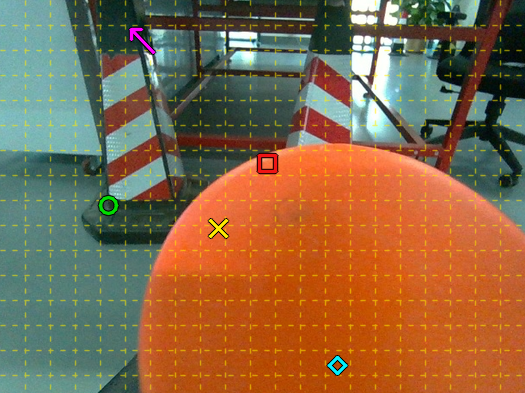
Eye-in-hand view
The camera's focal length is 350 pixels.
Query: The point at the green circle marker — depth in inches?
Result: 40.8 inches
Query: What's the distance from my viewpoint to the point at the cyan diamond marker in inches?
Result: 2.4 inches
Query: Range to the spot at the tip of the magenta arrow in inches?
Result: 33.6 inches
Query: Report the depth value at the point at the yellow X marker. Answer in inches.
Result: 3.1 inches
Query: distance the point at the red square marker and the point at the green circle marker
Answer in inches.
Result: 41.3 inches
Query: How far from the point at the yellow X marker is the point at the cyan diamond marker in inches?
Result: 1.5 inches
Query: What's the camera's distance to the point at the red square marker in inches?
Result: 3.6 inches
